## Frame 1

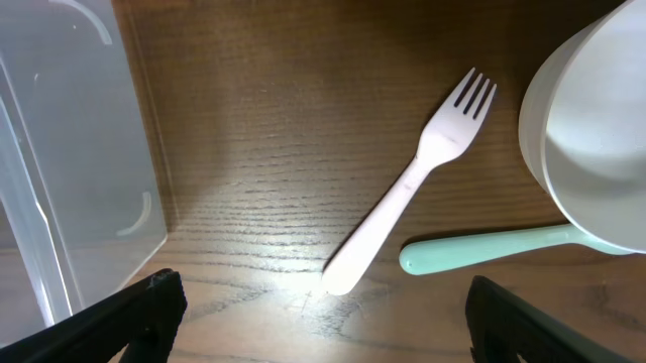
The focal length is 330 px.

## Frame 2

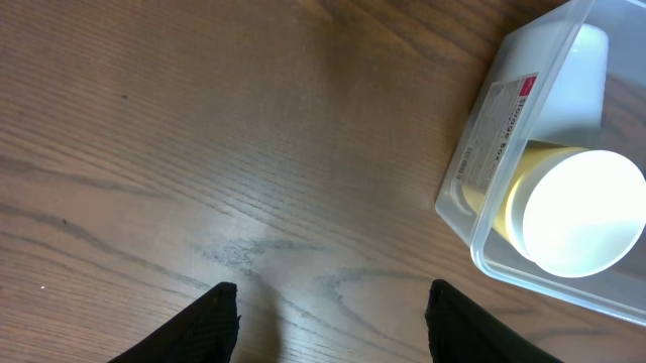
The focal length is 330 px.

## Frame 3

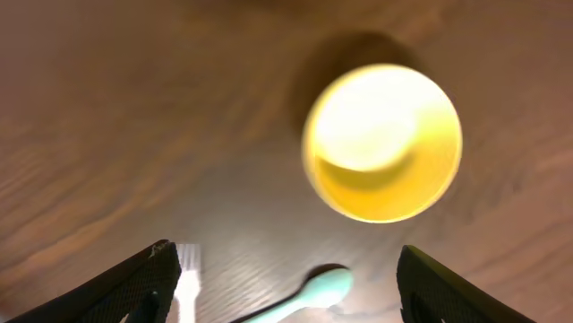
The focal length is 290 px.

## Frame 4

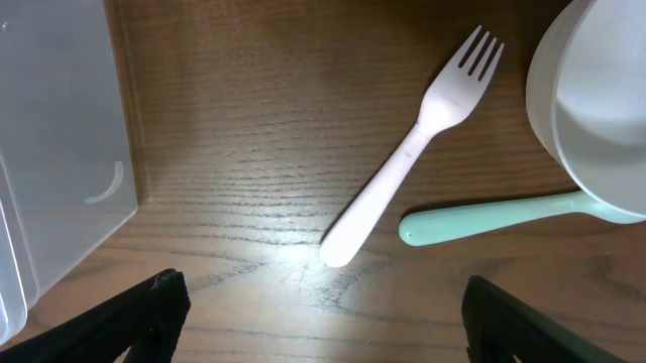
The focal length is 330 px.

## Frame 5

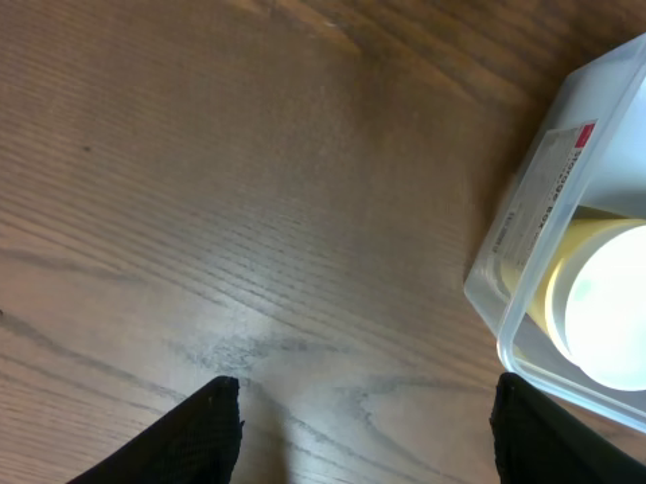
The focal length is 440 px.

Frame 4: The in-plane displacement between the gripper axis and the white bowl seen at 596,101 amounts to 14.6 centimeters right and 3.8 centimeters up.
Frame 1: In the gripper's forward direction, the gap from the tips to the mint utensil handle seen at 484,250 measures 9.4 centimeters.
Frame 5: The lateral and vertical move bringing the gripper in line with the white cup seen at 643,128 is 14.2 centimeters right and 2.9 centimeters up.
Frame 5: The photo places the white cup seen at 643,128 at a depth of 21.5 centimeters.
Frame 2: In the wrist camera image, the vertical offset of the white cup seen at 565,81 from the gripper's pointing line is 3.8 centimeters up.
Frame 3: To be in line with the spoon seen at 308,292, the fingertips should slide 2.3 centimeters right.
